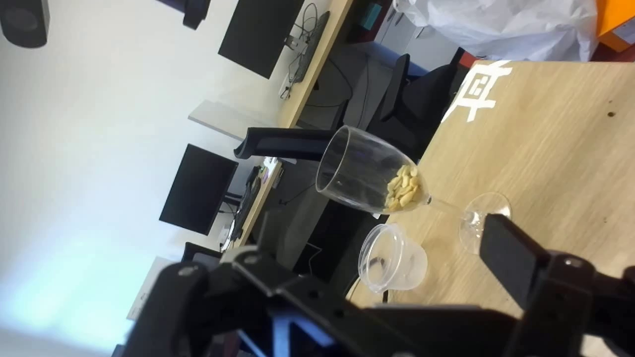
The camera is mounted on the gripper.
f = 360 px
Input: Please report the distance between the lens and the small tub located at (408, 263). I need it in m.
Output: roughly 0.48 m
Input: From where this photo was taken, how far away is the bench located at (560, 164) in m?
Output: roughly 0.37 m
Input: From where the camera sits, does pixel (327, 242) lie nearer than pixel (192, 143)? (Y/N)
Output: N
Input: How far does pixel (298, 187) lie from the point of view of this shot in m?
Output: roughly 3.25 m
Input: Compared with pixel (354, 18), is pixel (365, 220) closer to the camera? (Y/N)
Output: N
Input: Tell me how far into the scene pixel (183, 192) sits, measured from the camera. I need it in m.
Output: roughly 2.86 m
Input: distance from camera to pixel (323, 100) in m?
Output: roughly 2.66 m
